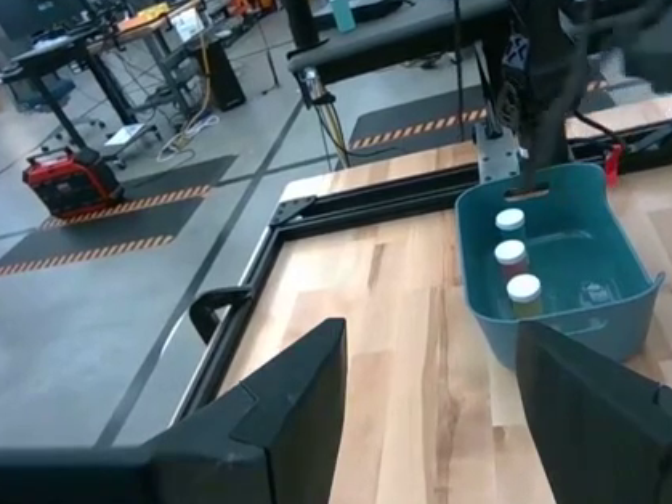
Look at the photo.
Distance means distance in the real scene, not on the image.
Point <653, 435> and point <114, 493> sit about 5.7 centimeters from each other.
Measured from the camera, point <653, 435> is 5.8 centimeters away.
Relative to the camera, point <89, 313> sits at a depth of 263.1 centimeters.
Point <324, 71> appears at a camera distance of 100.9 centimeters.
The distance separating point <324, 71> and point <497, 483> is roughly 83.9 centimeters.
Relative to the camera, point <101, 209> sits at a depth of 373.8 centimeters.
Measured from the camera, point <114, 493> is 3.8 centimeters away.
